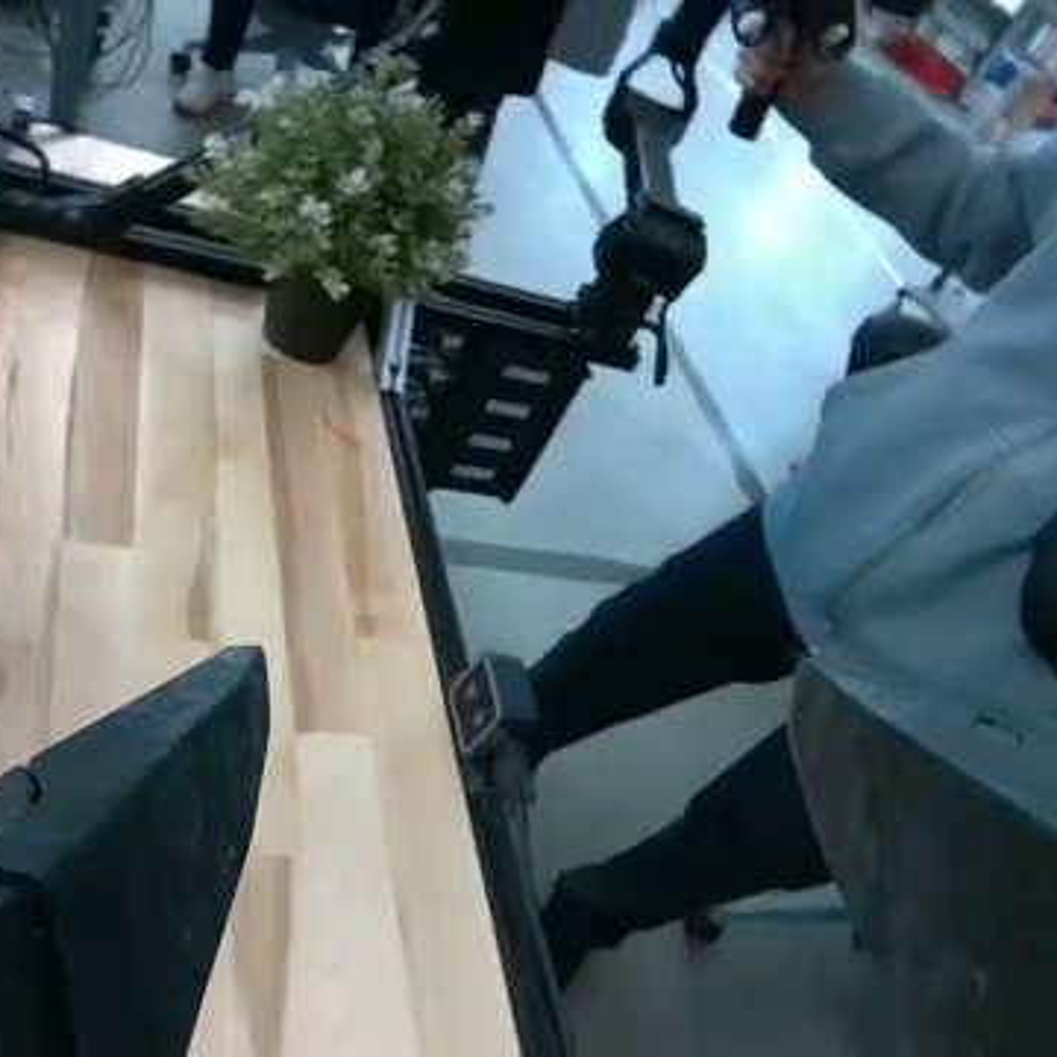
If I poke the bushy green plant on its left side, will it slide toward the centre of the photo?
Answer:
yes
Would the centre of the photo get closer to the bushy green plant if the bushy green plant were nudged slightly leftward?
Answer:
no
